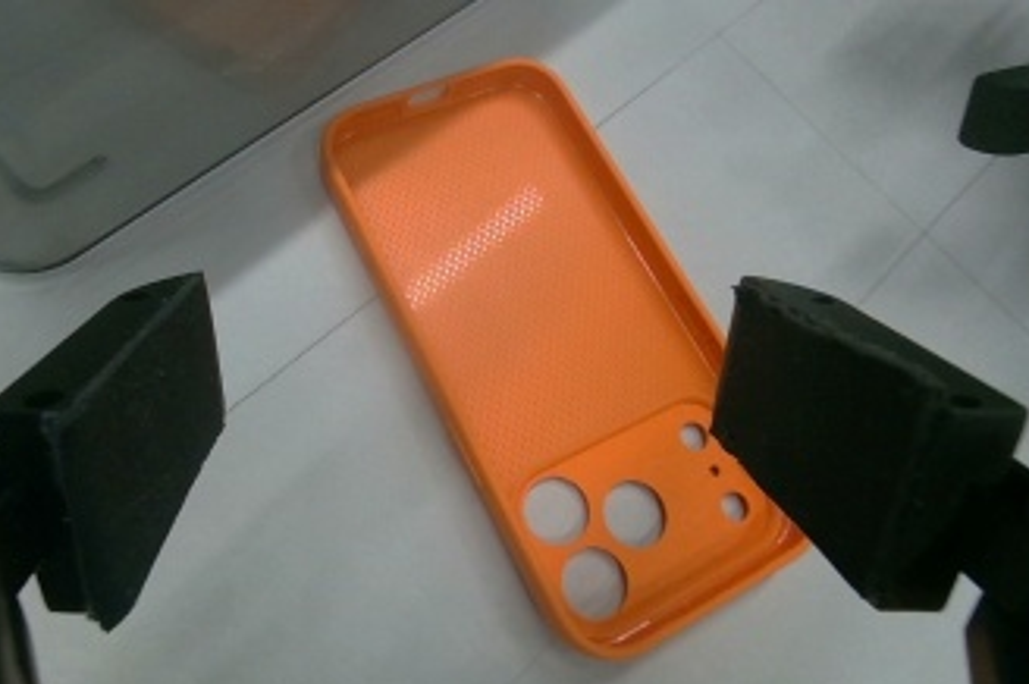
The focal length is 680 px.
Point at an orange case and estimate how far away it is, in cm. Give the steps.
Position in the image: (553, 321)
Edges: (434, 83), (701, 616)
Apparent size = sqrt((701 - 434)^2 + (616 - 83)^2) = 596 px
Physical size ≈ 15.6 cm
Distance = focal length * physical size / apparent size = 680 * 15.6 / 596 = 17.8 cm
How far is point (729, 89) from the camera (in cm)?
22.0
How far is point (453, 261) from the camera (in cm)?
18.5
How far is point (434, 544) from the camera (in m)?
0.166
